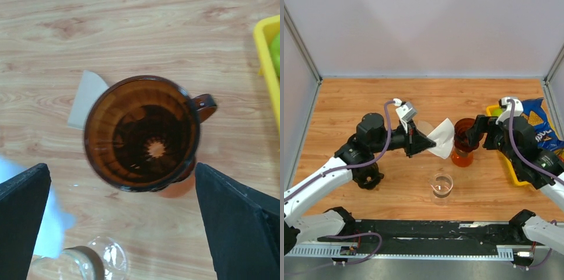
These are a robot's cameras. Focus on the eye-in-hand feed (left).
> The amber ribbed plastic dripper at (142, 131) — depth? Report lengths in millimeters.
about 278 millimeters
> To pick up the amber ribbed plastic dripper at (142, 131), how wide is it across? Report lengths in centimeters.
about 10.4 centimeters
